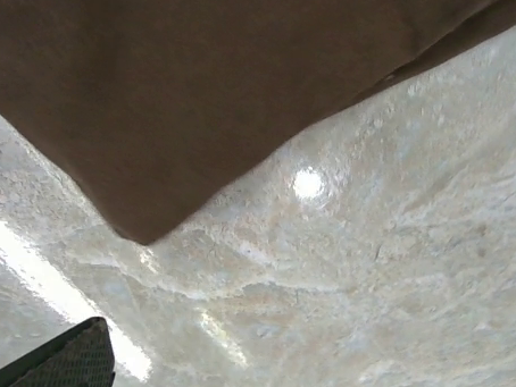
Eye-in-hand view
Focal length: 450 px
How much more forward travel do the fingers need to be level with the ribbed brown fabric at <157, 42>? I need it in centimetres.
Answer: 12.9
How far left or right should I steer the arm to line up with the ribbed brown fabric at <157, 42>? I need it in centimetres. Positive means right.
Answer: -7.0
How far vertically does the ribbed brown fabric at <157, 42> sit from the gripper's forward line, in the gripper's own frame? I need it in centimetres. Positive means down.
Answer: -4.1
